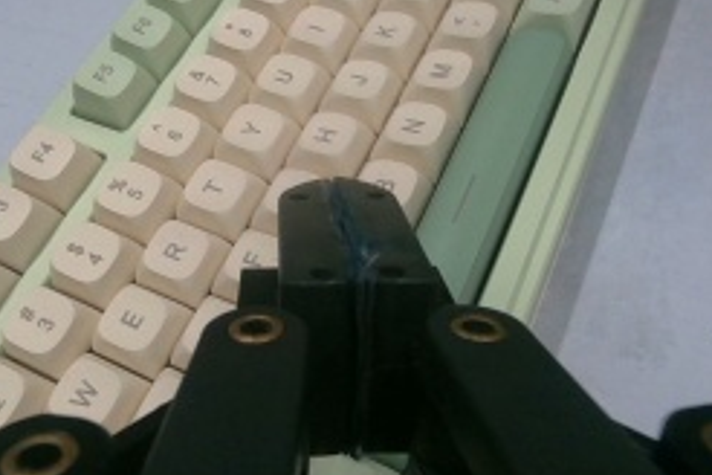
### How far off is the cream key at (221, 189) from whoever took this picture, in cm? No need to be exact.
Estimated at 15 centimetres.

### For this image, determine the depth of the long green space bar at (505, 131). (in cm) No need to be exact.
It's about 15 centimetres away.

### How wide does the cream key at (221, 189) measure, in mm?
That'd be about 17 millimetres.

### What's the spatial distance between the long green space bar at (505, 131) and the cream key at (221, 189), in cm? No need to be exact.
7 centimetres

